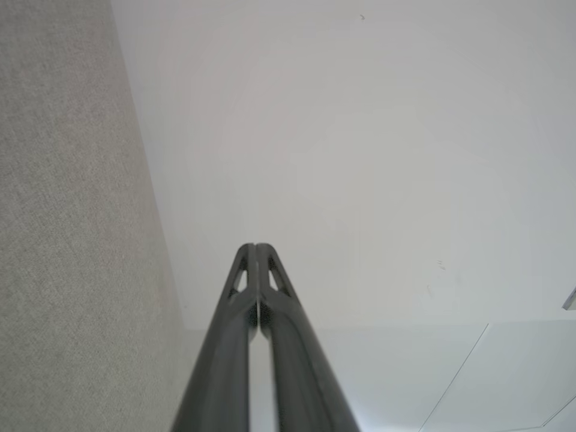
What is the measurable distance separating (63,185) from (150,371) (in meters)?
0.271

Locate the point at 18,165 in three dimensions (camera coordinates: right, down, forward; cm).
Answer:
(-16.5, -3.1, 16.3)

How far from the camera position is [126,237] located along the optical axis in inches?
11.95

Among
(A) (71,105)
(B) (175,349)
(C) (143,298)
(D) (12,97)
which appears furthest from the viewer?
(B) (175,349)

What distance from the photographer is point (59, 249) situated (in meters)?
0.198

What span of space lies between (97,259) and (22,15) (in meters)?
0.187

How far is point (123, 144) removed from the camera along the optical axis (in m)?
0.306

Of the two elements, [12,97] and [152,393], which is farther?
[152,393]

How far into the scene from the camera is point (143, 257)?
13.75 inches

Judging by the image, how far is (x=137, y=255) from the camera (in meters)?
0.333

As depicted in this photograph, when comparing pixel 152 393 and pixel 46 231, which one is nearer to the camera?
pixel 46 231

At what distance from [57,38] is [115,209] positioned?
0.151 metres

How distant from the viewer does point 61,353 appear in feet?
0.655

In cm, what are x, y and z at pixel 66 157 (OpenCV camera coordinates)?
(-16.8, -4.5, 20.8)

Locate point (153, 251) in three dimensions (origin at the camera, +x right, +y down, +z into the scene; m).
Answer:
(-0.183, 0.047, 0.390)

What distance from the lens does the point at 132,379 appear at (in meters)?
0.309

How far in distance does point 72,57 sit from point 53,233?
0.144m

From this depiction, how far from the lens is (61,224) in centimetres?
20.1

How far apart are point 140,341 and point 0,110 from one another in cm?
27.5

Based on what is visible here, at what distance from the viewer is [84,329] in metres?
0.227

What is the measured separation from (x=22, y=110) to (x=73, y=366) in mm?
188

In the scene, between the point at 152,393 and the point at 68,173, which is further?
the point at 152,393

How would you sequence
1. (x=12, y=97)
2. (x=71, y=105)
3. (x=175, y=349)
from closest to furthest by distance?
1. (x=12, y=97)
2. (x=71, y=105)
3. (x=175, y=349)
